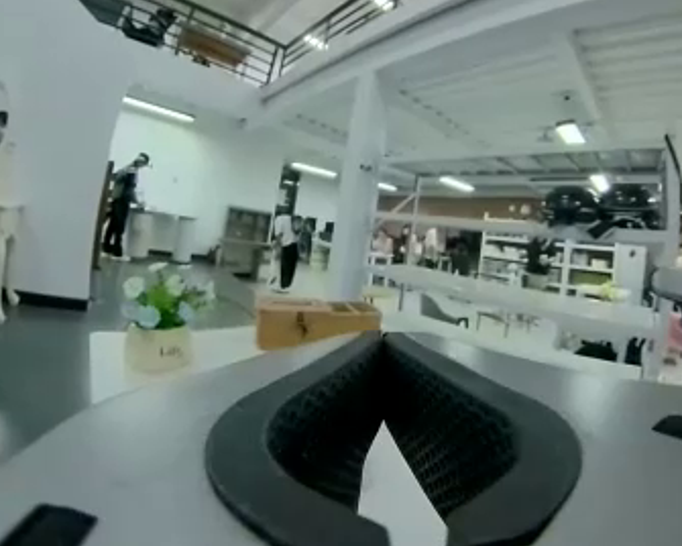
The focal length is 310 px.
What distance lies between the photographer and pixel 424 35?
1.699 m

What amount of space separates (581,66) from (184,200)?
500.3 cm

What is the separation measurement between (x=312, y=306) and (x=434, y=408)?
0.693m

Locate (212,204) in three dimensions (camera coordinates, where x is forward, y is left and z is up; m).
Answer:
(4.572, 2.004, 0.976)

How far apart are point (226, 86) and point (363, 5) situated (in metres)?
2.195

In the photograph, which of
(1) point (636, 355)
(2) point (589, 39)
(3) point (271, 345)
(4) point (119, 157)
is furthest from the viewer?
(4) point (119, 157)

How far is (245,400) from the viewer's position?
0.076m

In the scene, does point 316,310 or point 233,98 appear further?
point 233,98

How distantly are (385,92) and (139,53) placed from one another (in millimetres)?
3165

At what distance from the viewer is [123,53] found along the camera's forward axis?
1.875 meters

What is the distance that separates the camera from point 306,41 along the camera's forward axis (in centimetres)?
345.8

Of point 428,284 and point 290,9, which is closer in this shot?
point 428,284

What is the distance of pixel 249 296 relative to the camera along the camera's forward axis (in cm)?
371.8

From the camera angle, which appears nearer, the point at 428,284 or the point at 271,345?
the point at 271,345

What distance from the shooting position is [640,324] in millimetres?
1129

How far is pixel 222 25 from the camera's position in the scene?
135.28 inches

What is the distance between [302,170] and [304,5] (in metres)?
2.852

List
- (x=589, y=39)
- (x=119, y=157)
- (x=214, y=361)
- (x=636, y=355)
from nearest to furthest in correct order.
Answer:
(x=214, y=361) → (x=589, y=39) → (x=636, y=355) → (x=119, y=157)

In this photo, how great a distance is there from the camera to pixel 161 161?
3985mm

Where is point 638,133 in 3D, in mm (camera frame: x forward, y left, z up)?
(2343, -3436, 1369)

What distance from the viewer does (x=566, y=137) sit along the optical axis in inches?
90.76

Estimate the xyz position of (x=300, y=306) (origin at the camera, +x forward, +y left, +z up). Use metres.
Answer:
(0.767, 0.098, -0.082)

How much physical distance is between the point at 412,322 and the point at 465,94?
238.6cm
